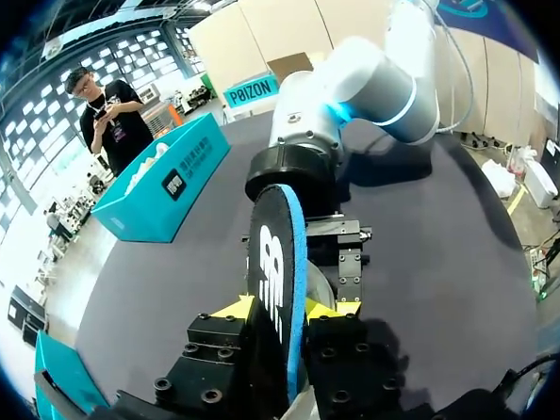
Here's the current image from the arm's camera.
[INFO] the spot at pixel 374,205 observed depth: 27.3 centimeters
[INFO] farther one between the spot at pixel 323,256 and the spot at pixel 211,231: the spot at pixel 211,231
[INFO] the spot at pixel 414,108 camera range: 18.2 centimeters
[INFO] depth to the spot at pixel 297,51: 149.5 centimeters
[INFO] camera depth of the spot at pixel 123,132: 93.3 centimeters
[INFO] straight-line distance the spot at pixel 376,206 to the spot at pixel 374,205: 0.4 centimeters
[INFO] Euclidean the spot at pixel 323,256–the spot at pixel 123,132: 140.1 centimeters
